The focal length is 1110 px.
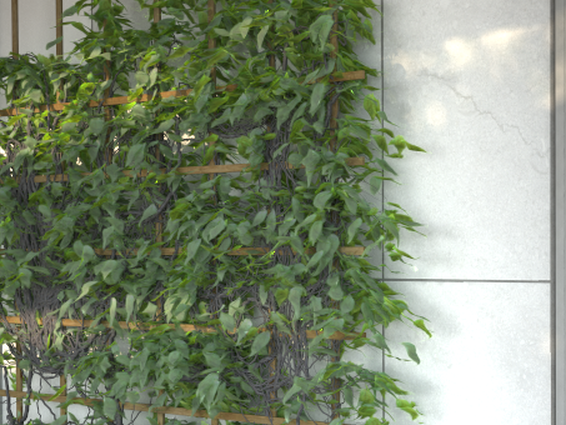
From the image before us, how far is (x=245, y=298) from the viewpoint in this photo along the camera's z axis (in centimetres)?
304

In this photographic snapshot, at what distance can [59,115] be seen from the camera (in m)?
3.35

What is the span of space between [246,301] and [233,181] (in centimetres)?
33

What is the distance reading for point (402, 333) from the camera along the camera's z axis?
2.74m

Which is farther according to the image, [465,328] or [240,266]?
[240,266]

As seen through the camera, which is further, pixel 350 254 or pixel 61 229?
pixel 61 229

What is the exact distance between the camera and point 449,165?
2672 millimetres

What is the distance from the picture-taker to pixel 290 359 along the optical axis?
2.78 meters

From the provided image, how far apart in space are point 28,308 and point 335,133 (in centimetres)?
124

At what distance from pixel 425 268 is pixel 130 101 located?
100cm

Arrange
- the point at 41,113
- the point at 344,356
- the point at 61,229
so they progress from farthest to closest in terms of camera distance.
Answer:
the point at 41,113
the point at 61,229
the point at 344,356

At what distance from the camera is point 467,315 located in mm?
2627

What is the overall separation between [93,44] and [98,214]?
468 mm

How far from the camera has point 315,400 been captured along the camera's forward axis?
2.70 metres

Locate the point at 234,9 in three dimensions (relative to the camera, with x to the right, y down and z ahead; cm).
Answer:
(-12, -50, 283)

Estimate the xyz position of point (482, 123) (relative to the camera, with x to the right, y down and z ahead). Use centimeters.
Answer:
(47, -21, 261)

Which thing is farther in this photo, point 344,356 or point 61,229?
point 61,229

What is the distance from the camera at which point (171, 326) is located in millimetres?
2972

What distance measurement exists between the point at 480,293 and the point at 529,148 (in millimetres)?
364

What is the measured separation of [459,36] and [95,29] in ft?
4.20

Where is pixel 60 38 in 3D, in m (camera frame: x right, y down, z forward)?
(-0.63, -0.50, 3.33)

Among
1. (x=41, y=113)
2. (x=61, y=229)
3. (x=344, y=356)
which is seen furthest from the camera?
(x=41, y=113)

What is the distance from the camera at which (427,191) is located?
271 centimetres
